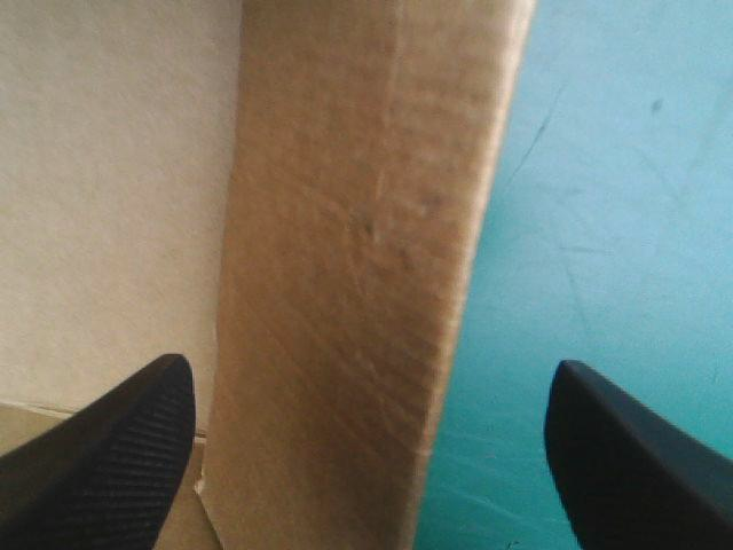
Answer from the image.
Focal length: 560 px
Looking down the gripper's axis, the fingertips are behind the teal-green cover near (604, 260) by 8.5 cm.
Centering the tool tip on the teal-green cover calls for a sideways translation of 8.3 cm to the right.
